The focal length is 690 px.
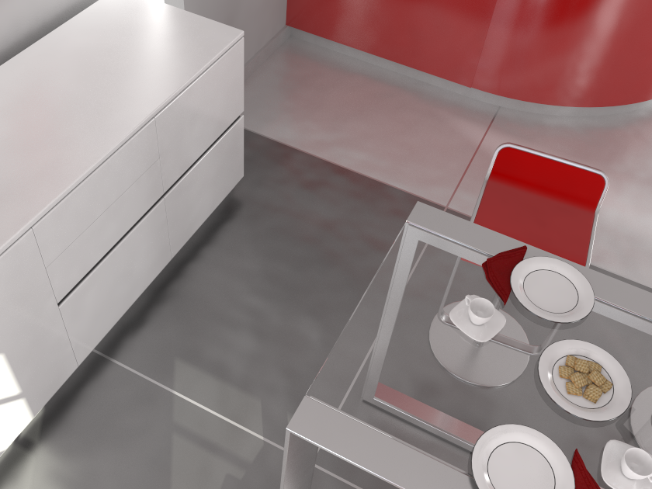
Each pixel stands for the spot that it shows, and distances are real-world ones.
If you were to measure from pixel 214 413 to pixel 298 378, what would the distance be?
351 millimetres

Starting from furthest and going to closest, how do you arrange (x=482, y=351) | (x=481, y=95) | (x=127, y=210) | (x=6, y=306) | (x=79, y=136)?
(x=481, y=95)
(x=127, y=210)
(x=79, y=136)
(x=6, y=306)
(x=482, y=351)

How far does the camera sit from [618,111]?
13.2 ft

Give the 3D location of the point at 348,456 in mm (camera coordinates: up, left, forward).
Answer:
(-444, -48, 1450)

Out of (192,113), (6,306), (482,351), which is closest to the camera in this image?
(482,351)

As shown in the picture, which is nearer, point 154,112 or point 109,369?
point 154,112

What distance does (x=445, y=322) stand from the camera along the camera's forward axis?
1.70 m

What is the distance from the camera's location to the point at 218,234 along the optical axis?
315cm

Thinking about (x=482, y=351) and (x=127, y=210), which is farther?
(x=127, y=210)

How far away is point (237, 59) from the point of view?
2748mm

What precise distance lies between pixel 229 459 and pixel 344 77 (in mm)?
2415

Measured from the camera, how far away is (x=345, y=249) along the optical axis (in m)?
3.16

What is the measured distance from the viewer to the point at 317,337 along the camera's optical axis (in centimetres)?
283

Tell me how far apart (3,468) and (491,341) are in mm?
1745

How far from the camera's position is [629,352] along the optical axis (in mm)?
1692

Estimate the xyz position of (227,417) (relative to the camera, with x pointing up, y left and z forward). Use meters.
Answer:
(-0.64, 0.37, 2.56)

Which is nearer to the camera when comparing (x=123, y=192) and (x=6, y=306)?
(x=6, y=306)

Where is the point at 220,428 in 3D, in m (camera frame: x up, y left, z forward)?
(-0.68, 0.39, 2.53)

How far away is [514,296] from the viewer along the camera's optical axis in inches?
70.0

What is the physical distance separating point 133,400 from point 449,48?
8.28 ft

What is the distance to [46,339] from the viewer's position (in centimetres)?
227

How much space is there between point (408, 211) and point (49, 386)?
1802mm

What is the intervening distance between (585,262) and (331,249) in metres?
1.23
